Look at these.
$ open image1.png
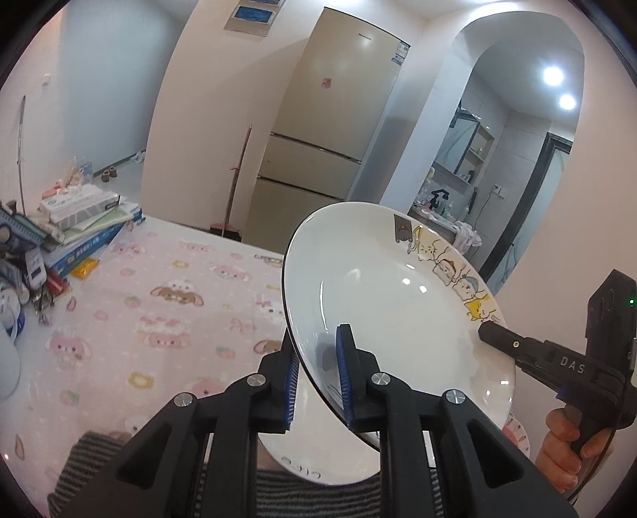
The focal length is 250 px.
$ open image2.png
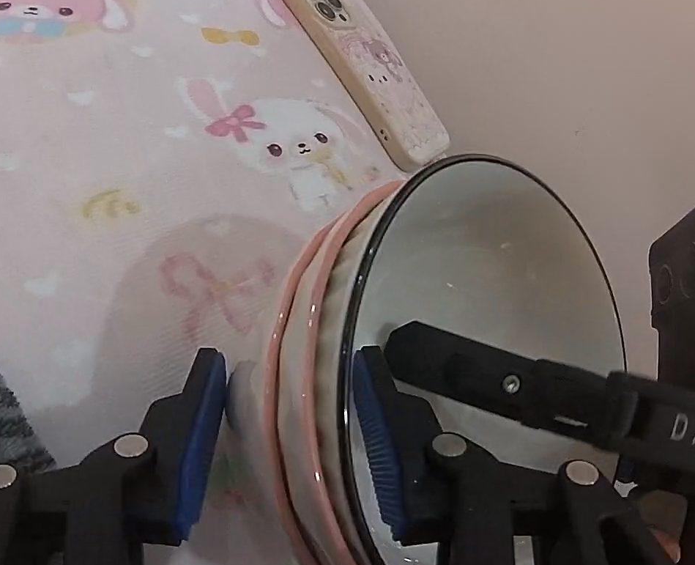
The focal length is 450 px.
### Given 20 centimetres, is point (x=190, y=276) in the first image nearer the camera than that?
no

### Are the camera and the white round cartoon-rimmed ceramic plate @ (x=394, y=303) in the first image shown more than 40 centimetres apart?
no

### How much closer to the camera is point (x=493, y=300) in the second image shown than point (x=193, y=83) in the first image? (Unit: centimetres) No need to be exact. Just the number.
102

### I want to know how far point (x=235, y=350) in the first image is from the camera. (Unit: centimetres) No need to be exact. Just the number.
34

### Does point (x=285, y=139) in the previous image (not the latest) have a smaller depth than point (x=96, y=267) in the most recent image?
no

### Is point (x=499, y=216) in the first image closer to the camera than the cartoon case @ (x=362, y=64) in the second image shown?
no

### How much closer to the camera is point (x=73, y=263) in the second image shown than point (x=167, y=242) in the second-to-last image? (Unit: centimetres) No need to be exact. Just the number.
36

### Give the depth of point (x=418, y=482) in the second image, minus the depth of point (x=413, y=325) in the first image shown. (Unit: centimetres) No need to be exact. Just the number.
-10

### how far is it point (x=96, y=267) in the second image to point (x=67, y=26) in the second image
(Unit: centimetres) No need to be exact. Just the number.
10

